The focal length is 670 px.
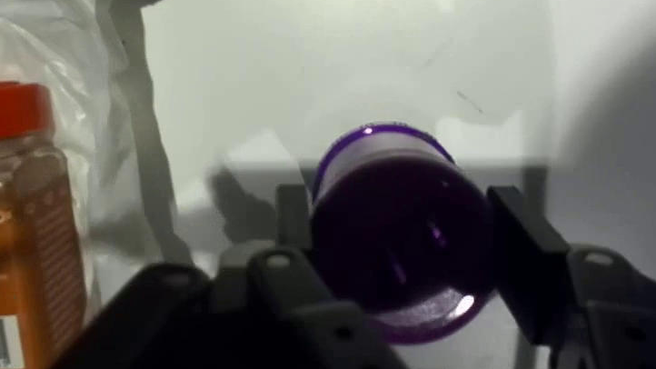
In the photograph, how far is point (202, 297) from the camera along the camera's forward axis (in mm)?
116

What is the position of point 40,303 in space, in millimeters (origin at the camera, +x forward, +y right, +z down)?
(204, -90, 37)

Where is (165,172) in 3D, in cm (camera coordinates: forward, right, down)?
(23.3, -5.8, -0.4)

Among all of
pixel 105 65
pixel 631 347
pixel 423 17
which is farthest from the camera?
pixel 423 17

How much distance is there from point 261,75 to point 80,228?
3.22 inches

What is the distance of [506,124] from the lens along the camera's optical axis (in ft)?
0.727

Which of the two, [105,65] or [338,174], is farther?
[105,65]

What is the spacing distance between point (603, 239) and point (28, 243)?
0.601 ft

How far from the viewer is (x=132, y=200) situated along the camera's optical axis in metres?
0.215

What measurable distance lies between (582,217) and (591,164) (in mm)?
18

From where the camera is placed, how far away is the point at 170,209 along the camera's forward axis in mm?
236

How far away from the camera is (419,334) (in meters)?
0.162

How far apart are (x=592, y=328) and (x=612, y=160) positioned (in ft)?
0.437

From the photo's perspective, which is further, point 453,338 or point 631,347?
point 453,338

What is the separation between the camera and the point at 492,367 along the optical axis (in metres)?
0.240

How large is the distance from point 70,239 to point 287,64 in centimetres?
9.4

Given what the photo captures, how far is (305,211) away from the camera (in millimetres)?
150

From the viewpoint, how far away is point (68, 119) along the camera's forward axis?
219 millimetres

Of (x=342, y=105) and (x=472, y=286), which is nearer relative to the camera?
(x=472, y=286)

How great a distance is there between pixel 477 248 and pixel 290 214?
0.148 ft

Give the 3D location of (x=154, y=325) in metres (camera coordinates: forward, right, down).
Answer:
(0.105, -0.027, 0.022)

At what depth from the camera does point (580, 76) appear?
217mm

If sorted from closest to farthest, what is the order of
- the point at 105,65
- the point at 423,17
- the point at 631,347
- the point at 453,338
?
1. the point at 631,347
2. the point at 105,65
3. the point at 423,17
4. the point at 453,338
